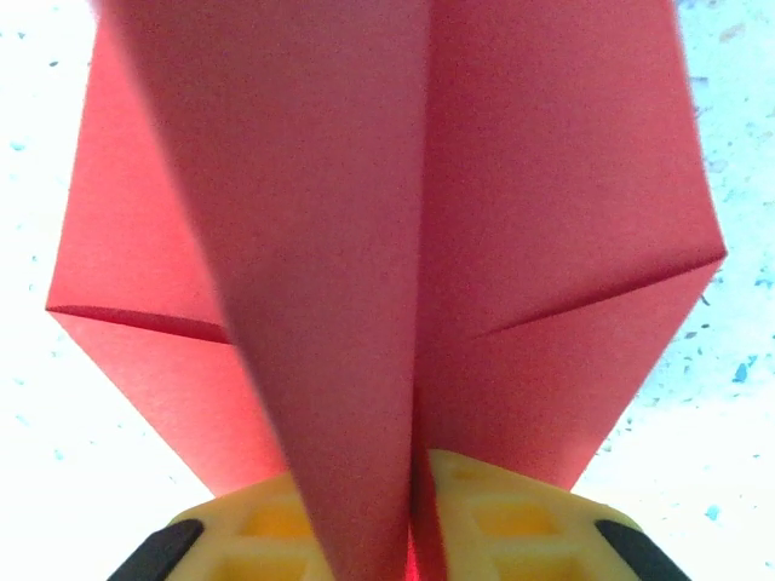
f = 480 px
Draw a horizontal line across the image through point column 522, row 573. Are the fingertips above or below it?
Above
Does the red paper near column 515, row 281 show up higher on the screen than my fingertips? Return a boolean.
True
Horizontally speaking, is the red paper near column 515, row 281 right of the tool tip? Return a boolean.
True
